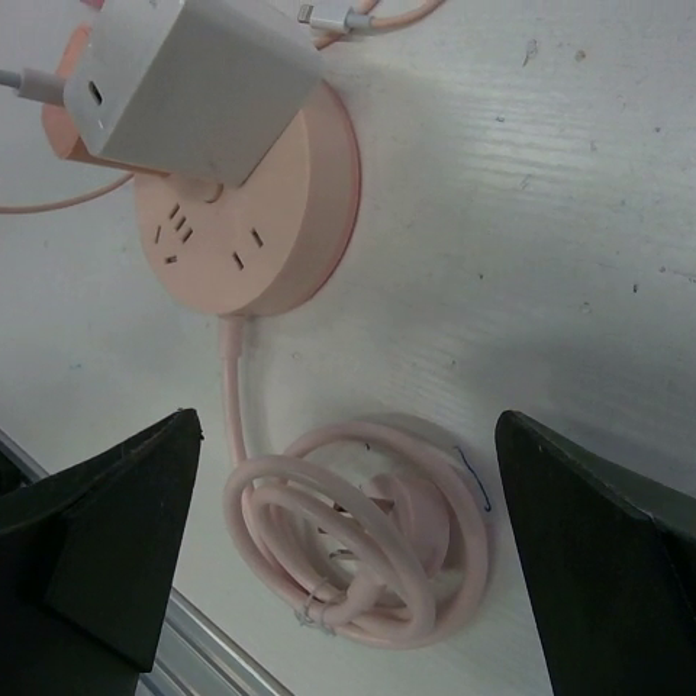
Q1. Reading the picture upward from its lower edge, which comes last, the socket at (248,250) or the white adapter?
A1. The white adapter

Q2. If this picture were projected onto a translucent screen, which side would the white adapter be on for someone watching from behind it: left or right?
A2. Right

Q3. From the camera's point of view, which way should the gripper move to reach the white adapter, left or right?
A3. Left

